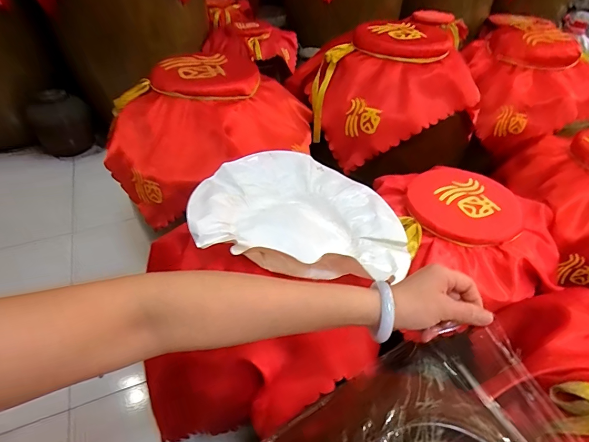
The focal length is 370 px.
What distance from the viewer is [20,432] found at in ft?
2.44

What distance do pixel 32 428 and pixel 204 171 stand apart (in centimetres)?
63.3

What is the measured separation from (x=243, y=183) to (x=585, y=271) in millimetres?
677

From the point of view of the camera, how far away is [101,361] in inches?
10.76

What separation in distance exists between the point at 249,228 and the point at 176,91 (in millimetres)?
308

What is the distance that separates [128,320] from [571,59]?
3.698 ft

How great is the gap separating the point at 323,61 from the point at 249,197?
0.39m

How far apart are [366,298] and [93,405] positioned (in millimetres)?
737

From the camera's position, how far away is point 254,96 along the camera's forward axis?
0.73 m

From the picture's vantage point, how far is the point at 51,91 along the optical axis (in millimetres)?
1290

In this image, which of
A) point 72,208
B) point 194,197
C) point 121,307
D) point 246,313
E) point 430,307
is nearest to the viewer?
point 121,307

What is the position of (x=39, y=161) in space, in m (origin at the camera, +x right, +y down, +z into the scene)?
(-0.961, -0.223, 1.392)

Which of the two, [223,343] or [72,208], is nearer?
[223,343]

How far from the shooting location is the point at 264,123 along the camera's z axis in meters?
0.74

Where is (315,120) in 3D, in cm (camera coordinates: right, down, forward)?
(4.9, -23.0, 84.2)

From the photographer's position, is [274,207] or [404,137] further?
[404,137]

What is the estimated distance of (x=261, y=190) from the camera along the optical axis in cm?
65.9

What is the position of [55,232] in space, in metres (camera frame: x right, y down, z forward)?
(-0.797, 0.039, 1.230)

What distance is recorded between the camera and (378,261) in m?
0.58

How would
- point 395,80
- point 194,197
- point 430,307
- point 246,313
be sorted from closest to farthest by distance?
point 246,313, point 430,307, point 194,197, point 395,80

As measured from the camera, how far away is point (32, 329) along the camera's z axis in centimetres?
23.4

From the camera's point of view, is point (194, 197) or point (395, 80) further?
point (395, 80)

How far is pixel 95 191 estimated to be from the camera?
1.25 meters
